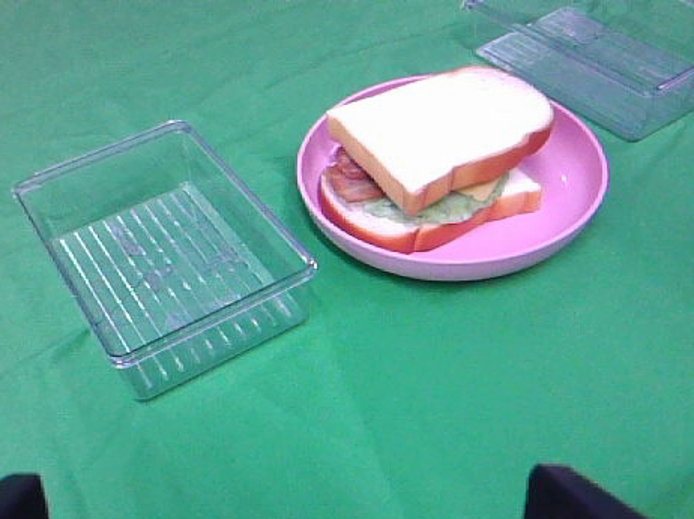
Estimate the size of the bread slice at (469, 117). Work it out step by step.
Real span ≈ 13.6 cm
Edge pixels: (362, 166), (535, 88)
Apparent span = √((535 − 362)² + (166 − 88)²) = 190 px
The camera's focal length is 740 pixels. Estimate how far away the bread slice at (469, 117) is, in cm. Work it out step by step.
Depth = focal length × real span / apparent span = 740 × 13.6 / 190 = 53.0 cm
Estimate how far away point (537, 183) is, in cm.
50.8
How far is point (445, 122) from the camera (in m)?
0.501
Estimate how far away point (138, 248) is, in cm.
52.6
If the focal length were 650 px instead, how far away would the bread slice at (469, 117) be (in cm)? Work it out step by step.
Depth = focal length × real span / apparent span = 650 × 13.6 / 190 = 46.5 cm
